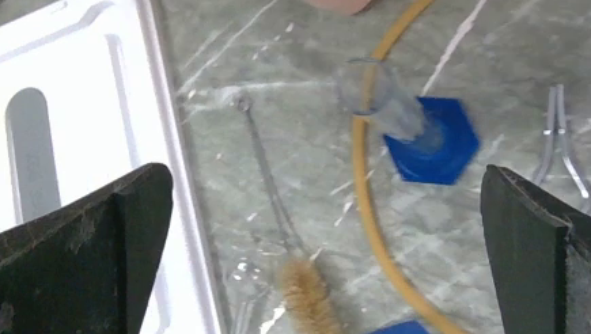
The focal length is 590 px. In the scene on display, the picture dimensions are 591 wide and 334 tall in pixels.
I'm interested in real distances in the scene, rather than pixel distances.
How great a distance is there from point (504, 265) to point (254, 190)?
0.274 metres

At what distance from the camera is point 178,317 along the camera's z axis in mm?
388

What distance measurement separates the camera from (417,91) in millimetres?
356

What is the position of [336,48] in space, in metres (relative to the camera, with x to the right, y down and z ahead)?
(0.027, -0.077, 0.377)

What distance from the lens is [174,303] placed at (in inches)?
15.36

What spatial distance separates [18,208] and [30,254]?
371 mm

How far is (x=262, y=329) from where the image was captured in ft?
1.255

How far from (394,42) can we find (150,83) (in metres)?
0.168

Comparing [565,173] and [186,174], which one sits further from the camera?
[186,174]

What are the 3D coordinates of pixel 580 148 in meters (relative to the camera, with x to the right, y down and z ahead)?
(0.162, -0.010, 0.321)

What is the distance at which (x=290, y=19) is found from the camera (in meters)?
0.390

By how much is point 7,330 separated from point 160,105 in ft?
1.086

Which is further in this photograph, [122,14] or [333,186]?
[122,14]

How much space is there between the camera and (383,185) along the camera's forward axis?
36.0 centimetres

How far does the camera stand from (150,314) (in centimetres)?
39.5

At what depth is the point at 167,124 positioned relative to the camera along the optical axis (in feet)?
1.334

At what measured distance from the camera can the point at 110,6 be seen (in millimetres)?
428

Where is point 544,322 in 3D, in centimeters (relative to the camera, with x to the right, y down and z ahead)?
(4.3, 2.7, 10.2)

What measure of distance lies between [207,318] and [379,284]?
0.110 metres

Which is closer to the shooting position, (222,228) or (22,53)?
(222,228)

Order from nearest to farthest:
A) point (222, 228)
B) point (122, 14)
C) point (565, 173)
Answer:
1. point (565, 173)
2. point (222, 228)
3. point (122, 14)

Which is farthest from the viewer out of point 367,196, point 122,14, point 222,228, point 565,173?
point 122,14

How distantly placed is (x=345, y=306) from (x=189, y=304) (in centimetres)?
9.9
